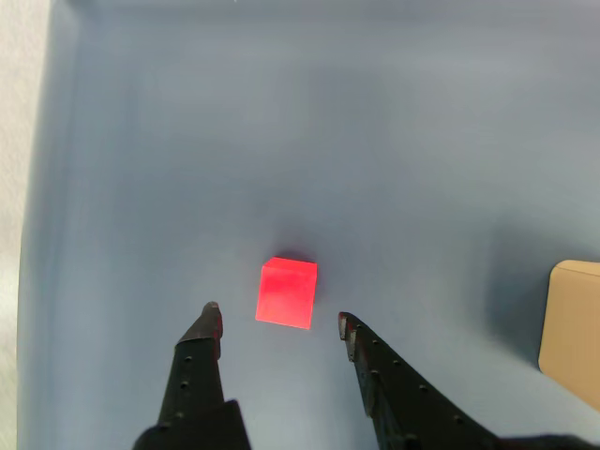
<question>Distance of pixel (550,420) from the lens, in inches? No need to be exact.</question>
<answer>Estimated at 7 inches.</answer>
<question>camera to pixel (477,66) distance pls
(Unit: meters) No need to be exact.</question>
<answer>Looks like 0.16 meters.</answer>
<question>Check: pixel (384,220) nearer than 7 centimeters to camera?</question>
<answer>no</answer>
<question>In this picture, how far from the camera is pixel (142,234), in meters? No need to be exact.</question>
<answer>Close to 0.18 meters.</answer>
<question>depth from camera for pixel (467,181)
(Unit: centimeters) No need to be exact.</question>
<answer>17 centimeters or so.</answer>
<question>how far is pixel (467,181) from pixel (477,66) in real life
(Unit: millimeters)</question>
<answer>Somewhere around 82 millimeters.</answer>
